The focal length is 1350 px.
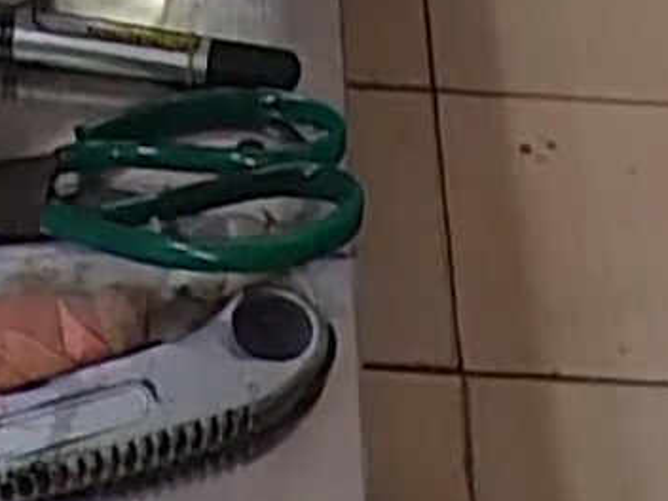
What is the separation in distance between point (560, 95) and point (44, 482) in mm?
1413

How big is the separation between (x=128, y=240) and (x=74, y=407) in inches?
2.21

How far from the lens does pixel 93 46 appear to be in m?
0.478

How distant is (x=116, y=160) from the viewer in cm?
44.6

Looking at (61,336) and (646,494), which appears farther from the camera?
(646,494)

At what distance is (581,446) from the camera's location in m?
1.388

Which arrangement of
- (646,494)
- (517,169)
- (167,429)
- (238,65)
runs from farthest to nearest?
(517,169) > (646,494) > (238,65) > (167,429)

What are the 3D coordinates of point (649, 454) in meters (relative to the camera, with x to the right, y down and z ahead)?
(0.314, 0.205, 1.388)

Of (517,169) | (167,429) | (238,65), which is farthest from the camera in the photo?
(517,169)

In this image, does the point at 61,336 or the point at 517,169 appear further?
the point at 517,169

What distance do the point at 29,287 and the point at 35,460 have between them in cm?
5.8

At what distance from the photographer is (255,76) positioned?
1.582 feet

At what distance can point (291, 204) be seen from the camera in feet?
1.455

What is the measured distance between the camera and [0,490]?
1.187ft

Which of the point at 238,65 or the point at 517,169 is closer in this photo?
the point at 238,65

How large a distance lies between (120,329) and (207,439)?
4.1 cm

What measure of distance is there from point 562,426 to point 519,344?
0.099m

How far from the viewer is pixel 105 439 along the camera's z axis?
372 millimetres

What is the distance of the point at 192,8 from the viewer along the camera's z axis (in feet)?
1.776

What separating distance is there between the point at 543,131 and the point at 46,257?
1.318 m

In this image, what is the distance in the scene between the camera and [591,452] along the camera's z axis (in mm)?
1380

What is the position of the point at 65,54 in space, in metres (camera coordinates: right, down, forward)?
(-0.096, -0.071, 0.480)

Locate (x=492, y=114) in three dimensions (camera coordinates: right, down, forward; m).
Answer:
(0.196, -0.169, 1.719)
